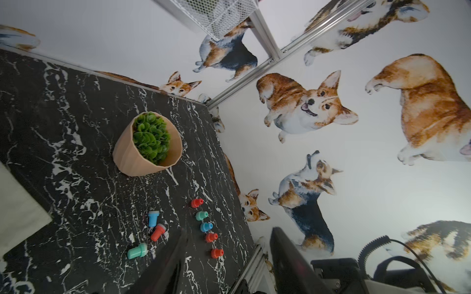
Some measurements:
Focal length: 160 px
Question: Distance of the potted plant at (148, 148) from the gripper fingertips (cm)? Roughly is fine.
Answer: 34

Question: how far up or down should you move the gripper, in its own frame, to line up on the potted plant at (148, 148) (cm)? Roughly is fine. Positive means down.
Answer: 9

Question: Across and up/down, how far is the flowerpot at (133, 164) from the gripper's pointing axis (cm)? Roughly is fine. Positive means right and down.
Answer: -22, 12

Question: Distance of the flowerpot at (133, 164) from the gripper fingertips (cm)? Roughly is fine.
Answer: 35

